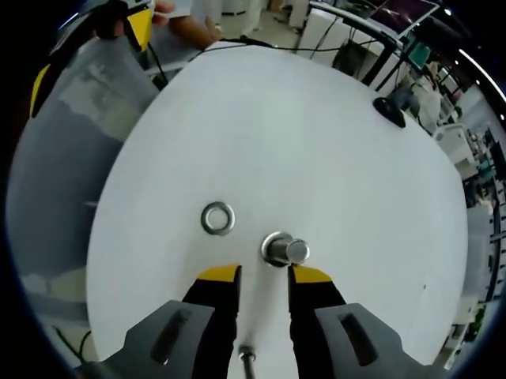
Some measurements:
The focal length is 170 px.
Question: How wide is the small washer at 218,205, so I know how far to open the claw? Tell me briefly.
Answer: Something like 0.036 meters.

Question: How far back from the lens is the small washer at 218,205? Answer in a sentence.
Answer: I'd estimate 0.172 meters.

